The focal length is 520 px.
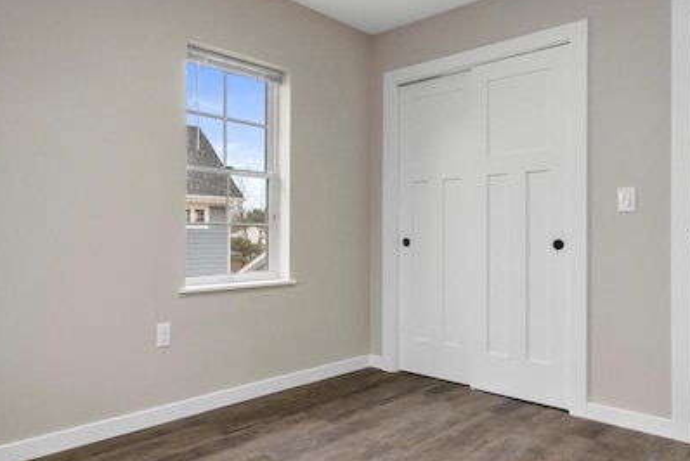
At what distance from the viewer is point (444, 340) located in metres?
3.64

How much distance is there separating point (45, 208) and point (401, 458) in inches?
77.2

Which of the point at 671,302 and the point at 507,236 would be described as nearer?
the point at 671,302

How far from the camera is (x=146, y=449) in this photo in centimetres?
241

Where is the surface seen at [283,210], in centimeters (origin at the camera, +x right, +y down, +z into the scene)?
(-41, -13, 346)

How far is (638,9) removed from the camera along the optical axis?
2755 mm

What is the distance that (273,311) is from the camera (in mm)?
3314

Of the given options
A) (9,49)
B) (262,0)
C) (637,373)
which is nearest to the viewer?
(9,49)

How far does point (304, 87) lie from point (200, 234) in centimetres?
124

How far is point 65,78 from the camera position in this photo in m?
2.41

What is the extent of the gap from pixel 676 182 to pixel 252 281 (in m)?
2.38

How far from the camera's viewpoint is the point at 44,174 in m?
2.34

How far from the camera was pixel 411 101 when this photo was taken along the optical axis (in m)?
3.84

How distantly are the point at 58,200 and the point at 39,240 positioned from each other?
0.65 feet

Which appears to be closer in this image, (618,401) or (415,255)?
(618,401)

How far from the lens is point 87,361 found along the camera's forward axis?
8.11 ft

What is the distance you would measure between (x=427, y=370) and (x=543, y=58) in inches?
86.2

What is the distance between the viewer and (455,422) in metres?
2.80

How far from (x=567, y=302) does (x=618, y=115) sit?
1.05 metres

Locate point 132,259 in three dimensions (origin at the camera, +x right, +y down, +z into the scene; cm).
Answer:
(-108, 15, 263)

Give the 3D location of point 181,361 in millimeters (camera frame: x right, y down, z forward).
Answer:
(-898, 717, 2826)

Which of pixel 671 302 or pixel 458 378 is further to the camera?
pixel 458 378

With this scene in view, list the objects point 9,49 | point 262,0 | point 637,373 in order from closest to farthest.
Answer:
point 9,49 → point 637,373 → point 262,0
